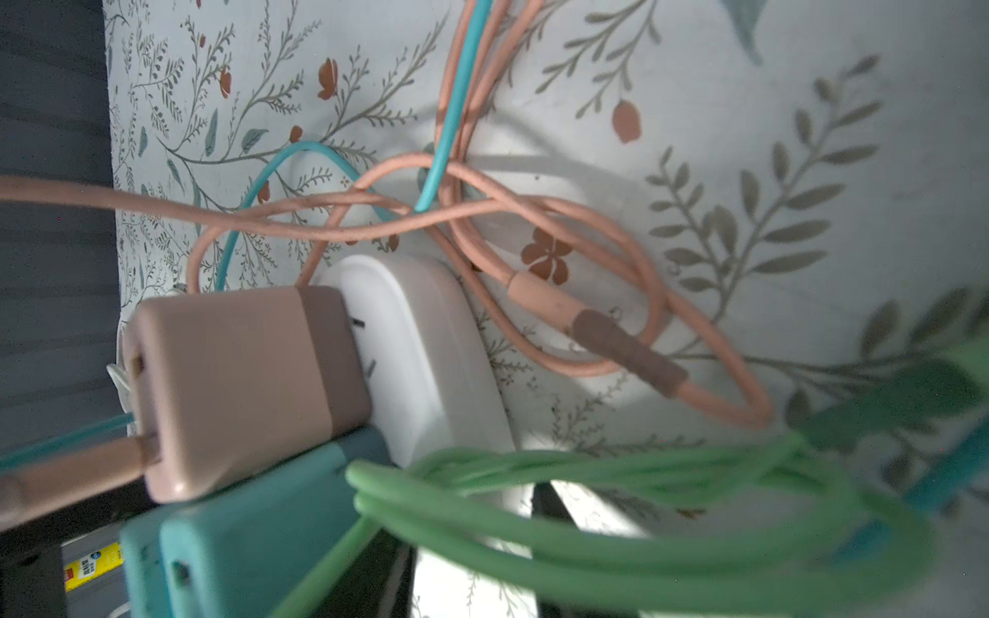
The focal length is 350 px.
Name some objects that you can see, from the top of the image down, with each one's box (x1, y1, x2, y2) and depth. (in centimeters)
1. teal cable: [414, 0, 492, 213], 9.3 cm
2. pink cable: [0, 0, 774, 428], 11.9 cm
3. white power strip: [313, 255, 515, 468], 9.4 cm
4. pink charger: [0, 286, 371, 529], 8.5 cm
5. teal charger: [120, 427, 390, 618], 7.6 cm

